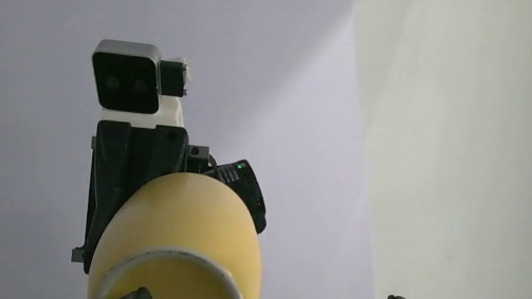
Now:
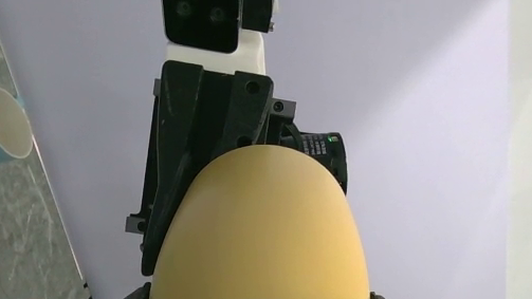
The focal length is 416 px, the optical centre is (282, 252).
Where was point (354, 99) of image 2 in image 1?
[226, 112]
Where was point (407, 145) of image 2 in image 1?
[279, 156]
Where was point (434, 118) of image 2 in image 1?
[300, 131]
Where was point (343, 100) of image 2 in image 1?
[215, 113]
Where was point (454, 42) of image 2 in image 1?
[312, 62]
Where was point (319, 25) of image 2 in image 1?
[187, 39]
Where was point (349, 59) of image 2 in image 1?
[219, 74]
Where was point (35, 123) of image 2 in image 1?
out of view
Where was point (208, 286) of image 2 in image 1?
moved
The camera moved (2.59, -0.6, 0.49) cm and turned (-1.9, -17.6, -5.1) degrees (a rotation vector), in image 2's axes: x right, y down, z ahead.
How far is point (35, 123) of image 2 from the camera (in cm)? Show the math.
Match in image 1: out of view, so can't triangulate
Depth by eye ≈ 75.3 cm
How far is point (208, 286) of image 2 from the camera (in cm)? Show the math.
Match in image 1: it moved, so can't triangulate
Depth by eye ≈ 10.4 cm
